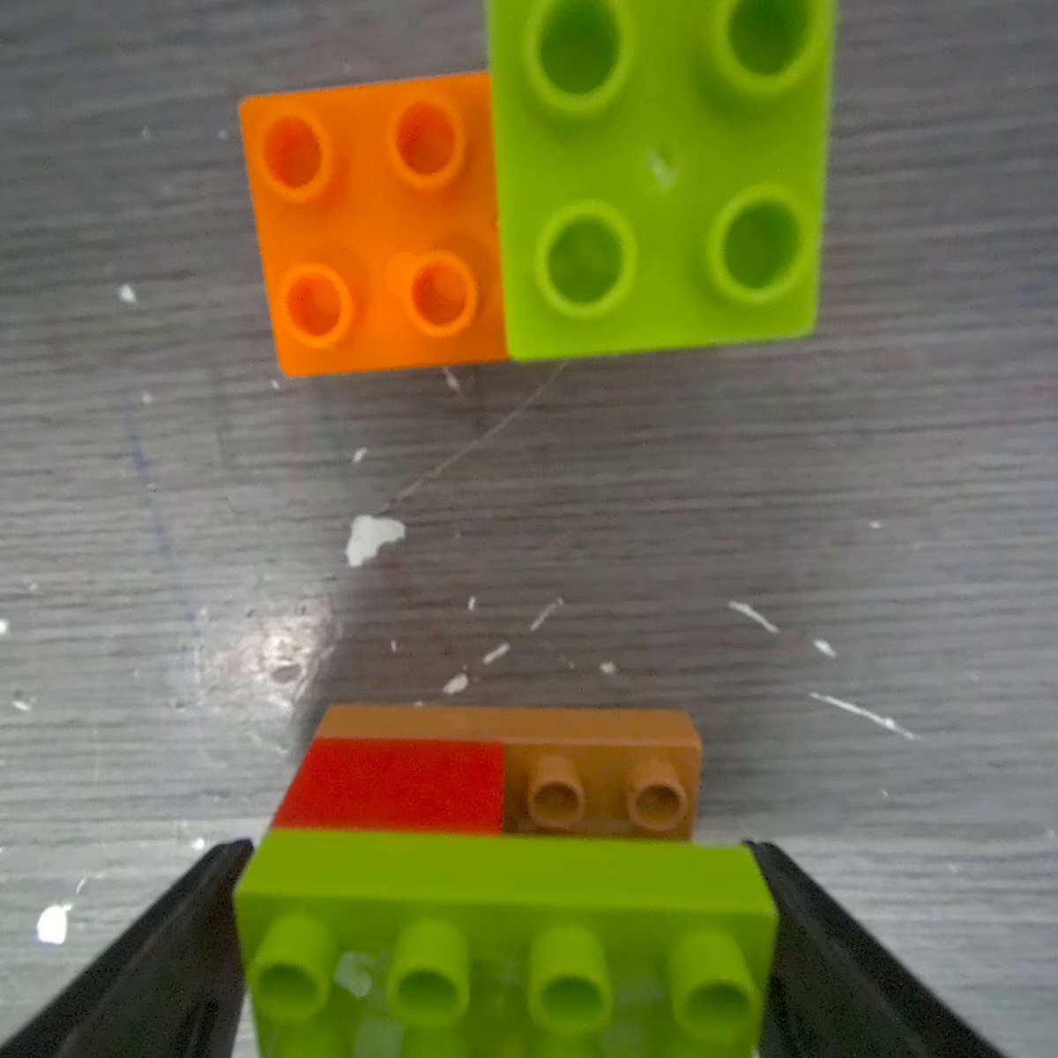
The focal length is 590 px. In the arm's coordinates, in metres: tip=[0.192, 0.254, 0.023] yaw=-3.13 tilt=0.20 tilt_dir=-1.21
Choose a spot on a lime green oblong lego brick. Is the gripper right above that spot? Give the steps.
Lime green oblong lego brick: pixel (506, 954)
Spot straight below the gripper: (516, 869)
Offset right in the picture: about 0.000 m
Offset up in the picture: about 0.011 m (measured parallel to the ground, though from here the point appears below the landing spot)
Picture right, in the arm's axes = (cos(yaw), sin(yaw)) = (cos(-3.13), sin(-3.13)) = (-1.000, -0.012)
Picture up, in the arm's axes = (-sin(yaw), cos(yaw)) = (0.012, -1.000)
Move = offset right * picture right + offset up * picture up = 0.000 * (-1.000, -0.012) + 0.011 * (0.012, -1.000) = (0.000, -0.011) m
New position = tip + move = (0.192, 0.254) + (0.000, -0.011) = (0.192, 0.243) m
Length of the move = sqrt(0.000^2 + (-0.011)^2) = 0.011 m
Lined up (within 0.02 m)? 0.011 < 0.02, so yes
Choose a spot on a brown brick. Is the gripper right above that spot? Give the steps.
Brown brick: pixel (605, 778)
Spot straight below the gripper: (516, 869)
Offset right in the picture: about 0.014 m
Offset up in the picture: about 0.015 m
Picture right, in the arm's axes = (cos(yaw), sin(yaw)) = (cos(-3.13), sin(-3.13)) = (-1.000, -0.012)
Picture up, in the arm's axes = (-sin(yaw), cos(yaw)) = (0.012, -1.000)
Move = offset right * picture right + offset up * picture up = 0.014 * (-1.000, -0.012) + 0.015 * (0.012, -1.000) = (-0.014, -0.015) m
New position = tip + move = (0.192, 0.254) + (-0.014, -0.015) = (0.178, 0.239) m
Length of the move = sqrt((-0.014)^2 + (-0.015)^2) = 0.021 m
Lined up (within 0.02 m)? 0.021 >= 0.02, so no
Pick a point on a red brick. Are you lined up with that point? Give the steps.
Red brick: pixel (395, 786)
Spot straight below the gripper: (516, 869)
Offset right in the picture: about -0.018 m
Offset up in the picture: about 0.018 m
Picture right, in the arm's axes = (cos(yaw), sin(yaw)) = (cos(-3.13), sin(-3.13)) = (-1.000, -0.012)
Picture up, in the arm's axes = (-sin(yaw), cos(yaw)) = (0.012, -1.000)
Move = offset right * picture right + offset up * picture up = -0.018 * (-1.000, -0.012) + 0.018 * (0.012, -1.000) = (0.018, -0.018) m
New position = tip + move = (0.192, 0.254) + (0.018, -0.018) = (0.210, 0.236) m
Length of the move = sqrt(0.018^2 + (-0.018)^2) = 0.025 m
Lined up (within 0.02 m)? 0.025 >= 0.02, so no
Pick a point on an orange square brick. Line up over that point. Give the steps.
Orange square brick: pixel (371, 226)
Spot straight below the gripper: (516, 869)
Offset right in the picture: about -0.019 m
Offset up in the picture: about 0.089 m
Picture right, in the arm's axes = (cos(yaw), sin(yaw)) = (cos(-3.13), sin(-3.13)) = (-1.000, -0.012)
Picture up, in the arm's axes = (-sin(yaw), cos(yaw)) = (0.012, -1.000)
Move = offset right * picture right + offset up * picture up = -0.019 * (-1.000, -0.012) + 0.089 * (0.012, -1.000) = (0.020, -0.089) m
New position = tip + move = (0.192, 0.254) + (0.020, -0.089) = (0.212, 0.165) m
Length of the move = sqrt(0.020^2 + (-0.089)^2) = 0.091 m
Already lined up (within 0.02 m)? 0.091 >= 0.02, so no
